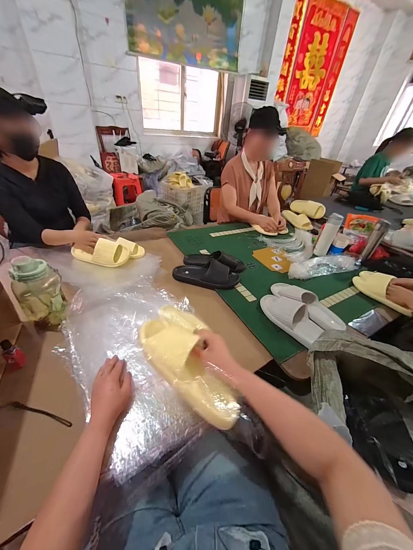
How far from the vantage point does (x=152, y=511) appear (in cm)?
43.6

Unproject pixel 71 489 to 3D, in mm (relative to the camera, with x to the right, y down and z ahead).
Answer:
(-217, 347, 340)

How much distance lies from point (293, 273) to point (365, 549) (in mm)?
824

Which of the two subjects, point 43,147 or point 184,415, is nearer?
point 184,415

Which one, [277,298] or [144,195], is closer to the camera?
[277,298]

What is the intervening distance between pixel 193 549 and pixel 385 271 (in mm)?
1229

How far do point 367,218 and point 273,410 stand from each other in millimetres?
1219

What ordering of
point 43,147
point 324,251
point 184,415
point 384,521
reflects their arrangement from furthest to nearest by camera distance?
point 43,147, point 324,251, point 184,415, point 384,521

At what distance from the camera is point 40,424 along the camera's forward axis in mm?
438

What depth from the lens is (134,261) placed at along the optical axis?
3.065 ft

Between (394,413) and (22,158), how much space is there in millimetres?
1549

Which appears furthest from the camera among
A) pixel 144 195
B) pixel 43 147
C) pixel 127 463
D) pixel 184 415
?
pixel 43 147

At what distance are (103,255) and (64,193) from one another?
1.814 feet

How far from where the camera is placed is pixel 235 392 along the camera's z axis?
39.8 cm

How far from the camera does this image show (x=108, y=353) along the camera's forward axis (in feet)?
1.883

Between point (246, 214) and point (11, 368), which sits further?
point (246, 214)

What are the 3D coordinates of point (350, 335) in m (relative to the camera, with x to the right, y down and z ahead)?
(0.330, 0.138, 0.484)

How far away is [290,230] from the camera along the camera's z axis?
4.669ft

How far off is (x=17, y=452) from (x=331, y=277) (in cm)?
118.0

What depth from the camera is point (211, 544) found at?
12.34 inches

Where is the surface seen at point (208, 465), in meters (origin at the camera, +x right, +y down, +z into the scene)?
(0.005, 0.448, 0.496)

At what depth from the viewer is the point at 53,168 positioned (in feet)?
3.367

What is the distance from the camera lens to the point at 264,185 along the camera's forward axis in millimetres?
1501
